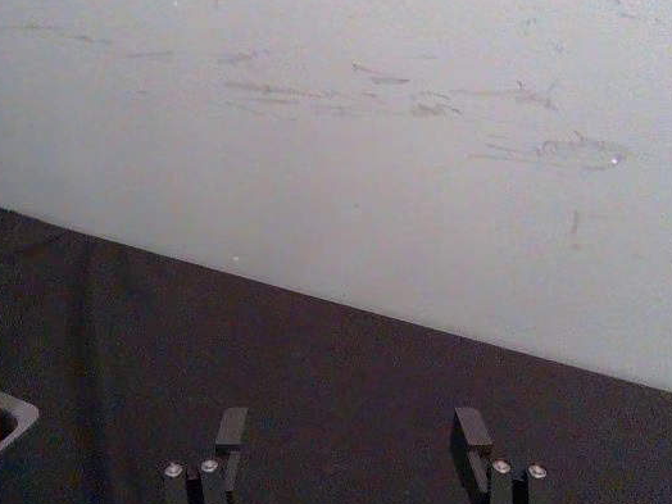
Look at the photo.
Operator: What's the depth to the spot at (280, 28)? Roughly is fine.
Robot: 35 centimetres.
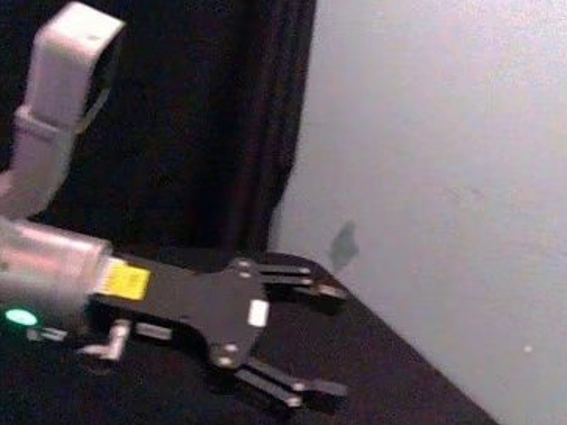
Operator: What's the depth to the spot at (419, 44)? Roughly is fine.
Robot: 71 centimetres.
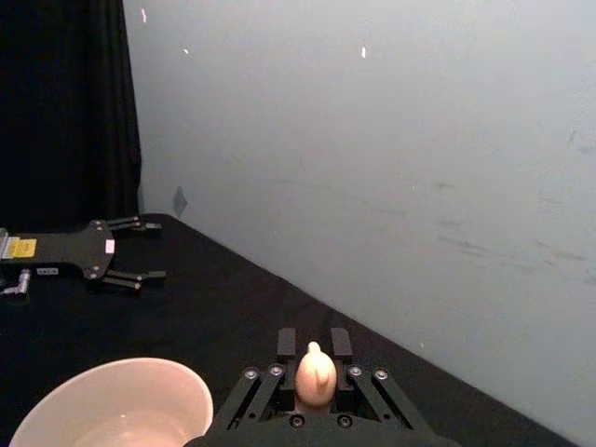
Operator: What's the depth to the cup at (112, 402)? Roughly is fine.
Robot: 31 centimetres.
